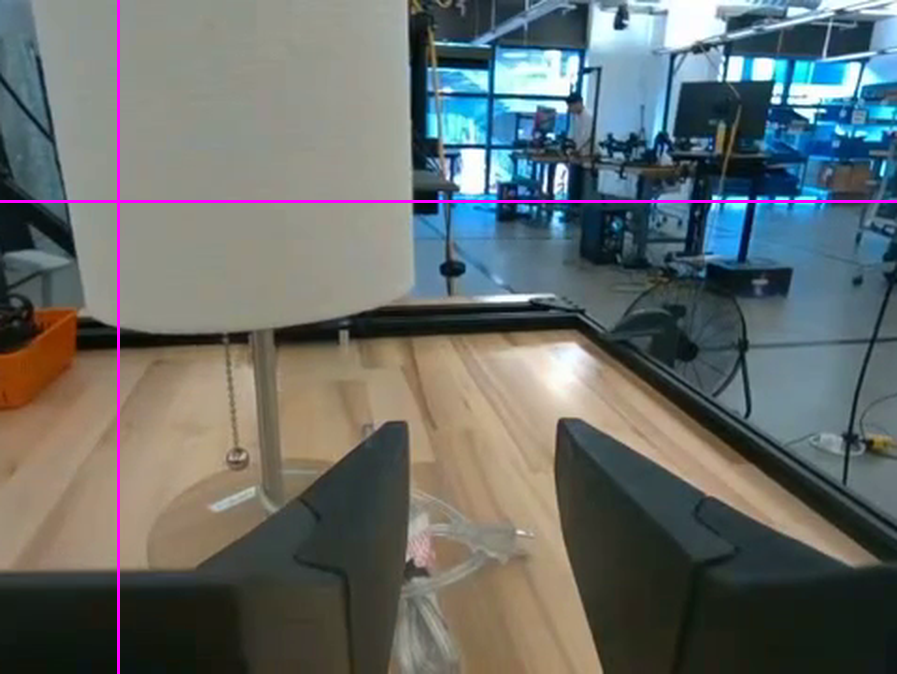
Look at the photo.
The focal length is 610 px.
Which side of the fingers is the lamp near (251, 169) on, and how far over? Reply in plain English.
From here, 7.6 cm to the left.

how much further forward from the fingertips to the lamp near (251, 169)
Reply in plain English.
Still 13.1 cm.

